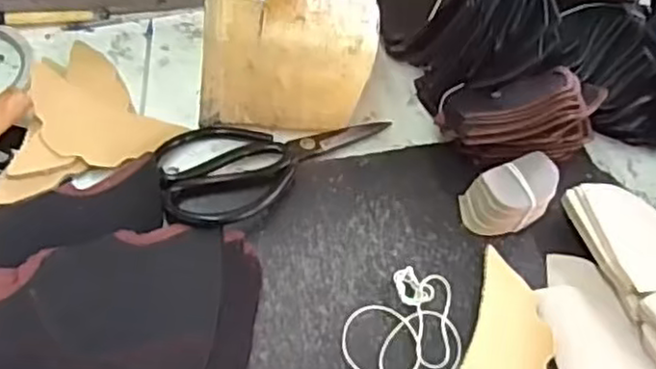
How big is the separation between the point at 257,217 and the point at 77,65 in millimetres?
201

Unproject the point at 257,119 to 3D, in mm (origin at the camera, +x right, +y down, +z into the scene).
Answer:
(-55, -50, 538)

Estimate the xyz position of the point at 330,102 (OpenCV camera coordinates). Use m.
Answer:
(0.002, -0.062, 0.523)

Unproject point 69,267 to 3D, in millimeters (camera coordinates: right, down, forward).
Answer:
(-168, 54, 453)

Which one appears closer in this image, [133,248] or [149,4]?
[133,248]

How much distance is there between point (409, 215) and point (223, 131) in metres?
0.160

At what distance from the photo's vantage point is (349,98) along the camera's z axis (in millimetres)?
522

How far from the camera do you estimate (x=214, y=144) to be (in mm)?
545

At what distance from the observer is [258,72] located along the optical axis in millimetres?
489

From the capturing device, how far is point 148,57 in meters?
0.576

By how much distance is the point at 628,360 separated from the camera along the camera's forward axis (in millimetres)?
475

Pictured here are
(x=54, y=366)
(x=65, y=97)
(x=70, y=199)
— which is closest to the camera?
(x=54, y=366)

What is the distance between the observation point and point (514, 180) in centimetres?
49.8

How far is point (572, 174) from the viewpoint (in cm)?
54.6

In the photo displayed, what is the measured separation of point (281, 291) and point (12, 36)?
0.308 m

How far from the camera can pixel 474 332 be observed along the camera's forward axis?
484 millimetres

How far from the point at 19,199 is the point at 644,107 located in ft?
1.632

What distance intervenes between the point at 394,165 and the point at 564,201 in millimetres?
129

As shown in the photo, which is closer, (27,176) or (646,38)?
(27,176)

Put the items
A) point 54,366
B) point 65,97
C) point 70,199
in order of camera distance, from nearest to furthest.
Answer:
point 54,366 < point 70,199 < point 65,97

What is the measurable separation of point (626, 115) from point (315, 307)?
30.4cm

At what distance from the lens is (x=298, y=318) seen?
0.479 m

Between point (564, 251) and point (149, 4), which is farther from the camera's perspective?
point (149, 4)
